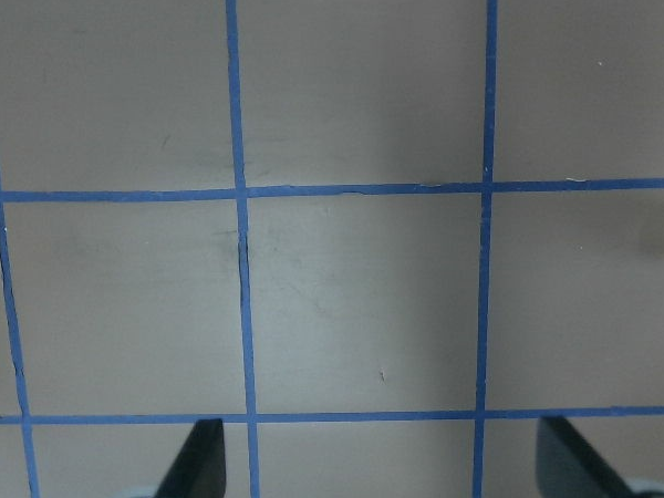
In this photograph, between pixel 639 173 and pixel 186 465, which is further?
pixel 639 173

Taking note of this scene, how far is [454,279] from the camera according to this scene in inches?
20.22

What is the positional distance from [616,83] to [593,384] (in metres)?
0.302

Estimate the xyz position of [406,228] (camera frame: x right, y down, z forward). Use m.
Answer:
(0.074, -0.020, 0.505)

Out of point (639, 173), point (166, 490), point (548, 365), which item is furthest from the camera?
point (548, 365)

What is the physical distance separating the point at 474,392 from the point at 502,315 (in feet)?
0.285

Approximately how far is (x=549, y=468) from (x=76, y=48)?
51.9 cm

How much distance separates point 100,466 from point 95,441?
0.030 m

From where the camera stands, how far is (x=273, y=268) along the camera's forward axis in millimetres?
515

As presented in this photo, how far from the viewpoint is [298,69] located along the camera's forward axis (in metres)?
0.480

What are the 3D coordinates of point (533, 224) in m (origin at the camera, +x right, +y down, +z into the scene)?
(0.199, -0.025, 0.502)

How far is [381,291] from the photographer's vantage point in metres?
0.518

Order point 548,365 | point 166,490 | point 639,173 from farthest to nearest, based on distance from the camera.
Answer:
point 548,365 → point 639,173 → point 166,490

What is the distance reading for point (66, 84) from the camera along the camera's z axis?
48.7cm

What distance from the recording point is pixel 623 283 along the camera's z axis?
1.675ft

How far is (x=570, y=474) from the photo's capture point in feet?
0.407

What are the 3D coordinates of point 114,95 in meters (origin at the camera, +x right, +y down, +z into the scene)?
(-0.207, -0.146, 0.488)

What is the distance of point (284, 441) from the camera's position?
1.801ft

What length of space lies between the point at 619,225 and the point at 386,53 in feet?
0.927

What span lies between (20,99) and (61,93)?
0.040m

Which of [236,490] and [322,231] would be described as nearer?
[322,231]

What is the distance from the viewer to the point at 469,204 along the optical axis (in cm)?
50.0
